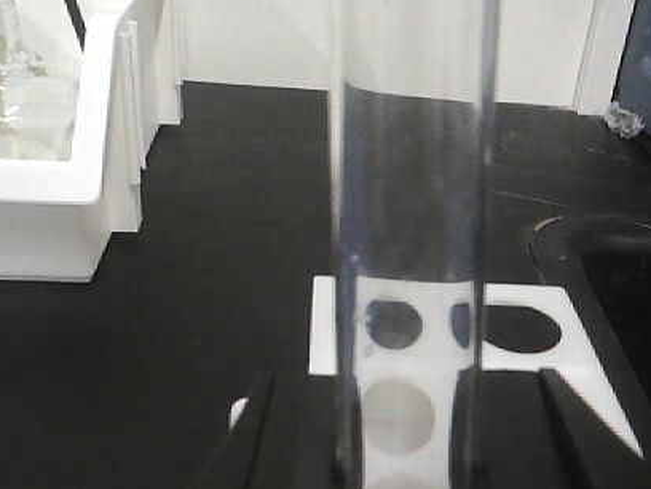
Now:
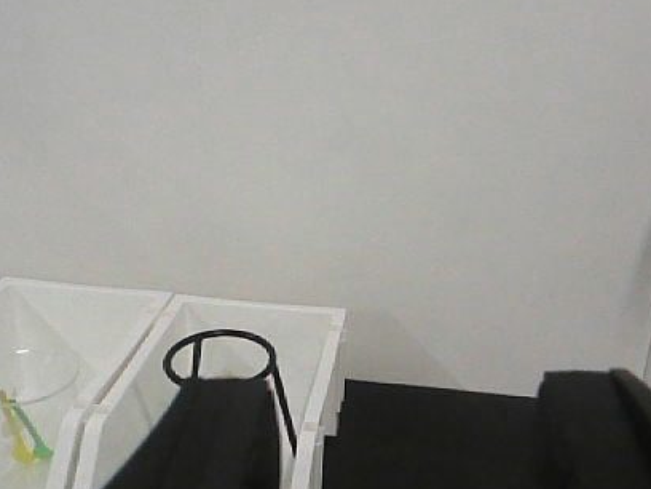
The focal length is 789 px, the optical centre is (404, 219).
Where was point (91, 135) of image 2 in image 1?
out of view
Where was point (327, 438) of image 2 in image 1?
[166, 130]
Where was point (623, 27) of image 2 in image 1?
out of view
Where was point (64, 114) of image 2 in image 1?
out of view
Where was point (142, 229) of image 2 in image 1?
out of view
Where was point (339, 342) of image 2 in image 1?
out of view
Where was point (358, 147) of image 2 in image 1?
out of view
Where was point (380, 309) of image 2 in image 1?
out of view
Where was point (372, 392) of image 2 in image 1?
[231, 91]
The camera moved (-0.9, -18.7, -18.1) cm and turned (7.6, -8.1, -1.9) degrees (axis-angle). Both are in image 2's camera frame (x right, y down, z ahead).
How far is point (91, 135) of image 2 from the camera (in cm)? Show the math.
In image 1: out of view, so can't triangulate
Depth ~ 71.9 cm
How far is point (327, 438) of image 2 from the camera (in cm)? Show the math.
In image 1: (166, 130)
Lens distortion: small
Without the rotation = (166, 130) rotated by (-7.6, 8.1, 1.9) degrees = (286, 231)
Shift in y = 231 - 438 = -207 px
Pixels from centre = 231 - 219 = 12 px
Depth = (focal length * move down - pixels from centre * move ahead) / shift = (789 * (-18.7) - 12 * (-18.1)) / (-207) = (-14754.3 - (-217.2)) / (-207) = -14537.1 / (-207) = 70.2 cm
